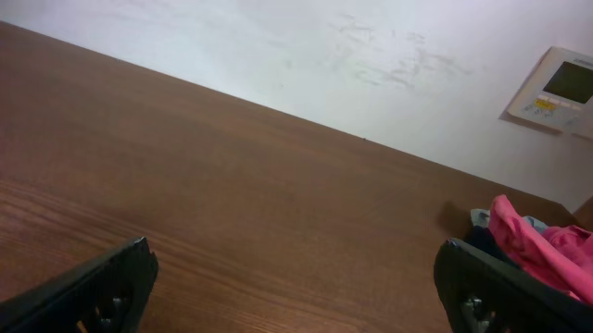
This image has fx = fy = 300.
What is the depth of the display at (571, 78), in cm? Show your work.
Real size ≈ 5.5 cm
Opposite edges: (566, 97), (576, 65)
Size in pixels = √((576 - 566)² + (97 - 65)²) = 34 px
Distance from the camera = focal length × real size / size in pixels = 300 × 5.5 / 34 = 48.5 cm
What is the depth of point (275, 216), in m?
0.362
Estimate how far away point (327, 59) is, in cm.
56.1
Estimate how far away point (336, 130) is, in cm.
62.4
